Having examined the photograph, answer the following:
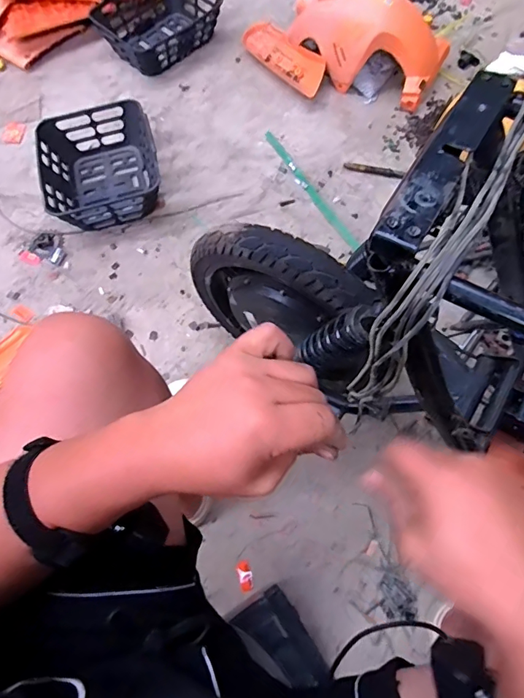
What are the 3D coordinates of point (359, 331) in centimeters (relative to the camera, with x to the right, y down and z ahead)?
(9.7, -1.7, 45.0)

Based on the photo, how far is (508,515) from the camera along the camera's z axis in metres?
0.26

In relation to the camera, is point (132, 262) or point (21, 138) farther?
point (21, 138)

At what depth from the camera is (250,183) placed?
4.022 ft

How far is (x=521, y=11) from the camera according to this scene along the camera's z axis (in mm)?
1479

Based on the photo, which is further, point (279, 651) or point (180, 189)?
point (180, 189)

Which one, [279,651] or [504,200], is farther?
[279,651]

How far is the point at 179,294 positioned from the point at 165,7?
1.12 metres

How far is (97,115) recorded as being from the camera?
4.045 ft

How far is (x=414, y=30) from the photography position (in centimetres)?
123.9

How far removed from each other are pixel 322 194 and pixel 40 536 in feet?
3.56

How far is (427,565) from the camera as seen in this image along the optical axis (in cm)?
25.9

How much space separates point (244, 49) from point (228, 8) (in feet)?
0.82

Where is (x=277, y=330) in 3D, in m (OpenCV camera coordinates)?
(0.010, -0.012, 0.301)

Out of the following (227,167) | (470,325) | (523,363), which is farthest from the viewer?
(227,167)

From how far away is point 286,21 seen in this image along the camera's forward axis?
1581mm

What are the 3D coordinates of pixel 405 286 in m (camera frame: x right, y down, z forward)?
(0.107, -0.047, 0.337)

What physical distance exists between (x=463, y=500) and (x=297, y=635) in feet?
1.66

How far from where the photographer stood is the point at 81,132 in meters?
1.25

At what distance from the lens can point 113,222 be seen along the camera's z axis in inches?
45.63

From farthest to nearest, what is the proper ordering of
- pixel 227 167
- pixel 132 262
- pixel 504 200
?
pixel 227 167
pixel 132 262
pixel 504 200

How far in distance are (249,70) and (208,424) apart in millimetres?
1482

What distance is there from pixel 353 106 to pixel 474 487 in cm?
132.8
